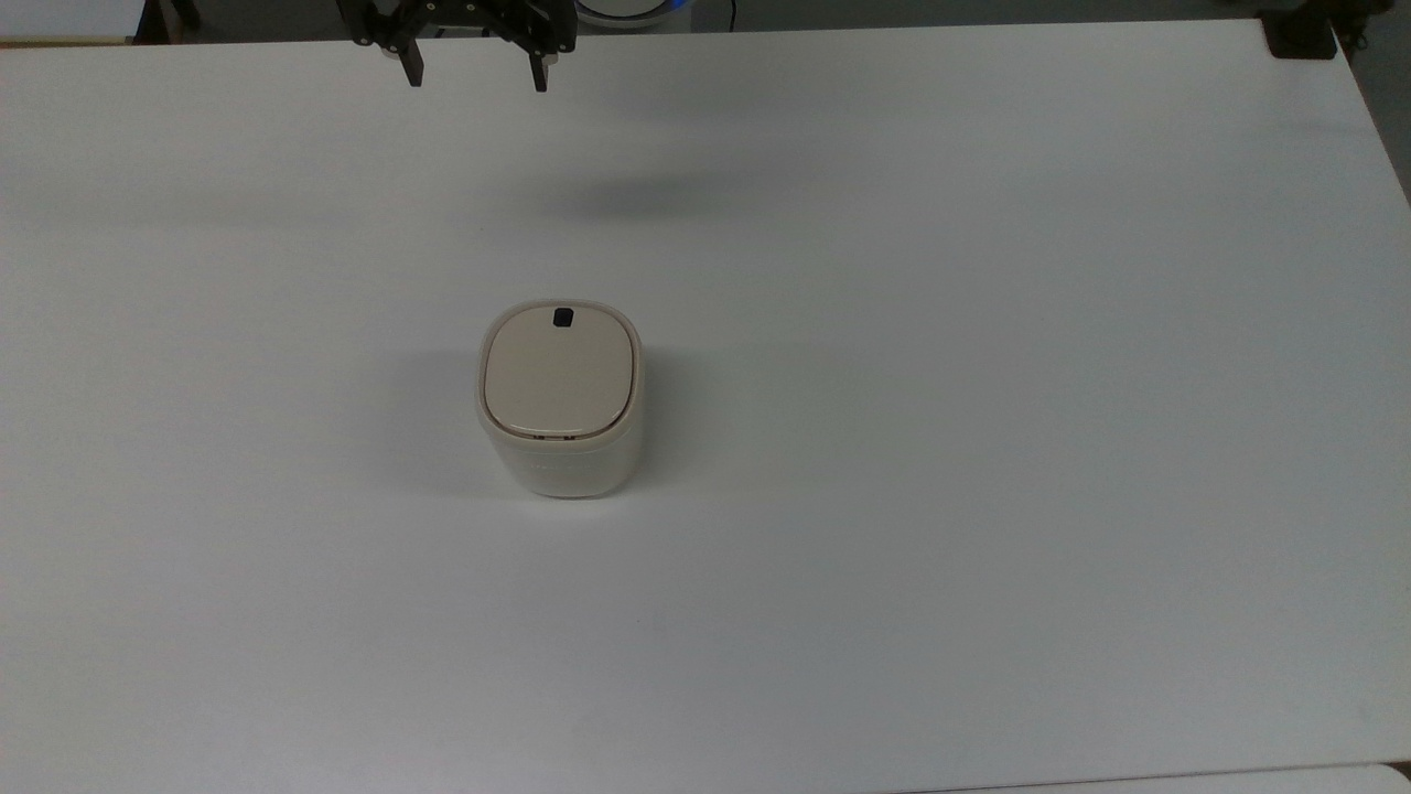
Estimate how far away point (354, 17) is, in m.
0.642
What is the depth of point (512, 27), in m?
0.642
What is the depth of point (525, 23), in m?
0.669
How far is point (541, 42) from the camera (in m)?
0.663
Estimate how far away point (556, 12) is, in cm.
63.2
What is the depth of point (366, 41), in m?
0.663
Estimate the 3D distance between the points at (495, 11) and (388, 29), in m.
0.085
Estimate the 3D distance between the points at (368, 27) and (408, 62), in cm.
3.8
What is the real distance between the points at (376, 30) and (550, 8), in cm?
12.6
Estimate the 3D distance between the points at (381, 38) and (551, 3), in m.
0.129
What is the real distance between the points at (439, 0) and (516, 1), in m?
0.054
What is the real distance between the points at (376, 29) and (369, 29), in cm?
0.9
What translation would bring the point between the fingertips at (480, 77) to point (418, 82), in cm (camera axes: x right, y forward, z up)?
-4.2, -0.8, -0.6
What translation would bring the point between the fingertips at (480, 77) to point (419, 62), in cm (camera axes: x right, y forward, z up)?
-4.2, -0.6, 0.9
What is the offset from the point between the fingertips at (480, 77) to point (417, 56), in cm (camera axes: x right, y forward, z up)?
-4.1, -1.4, 1.0
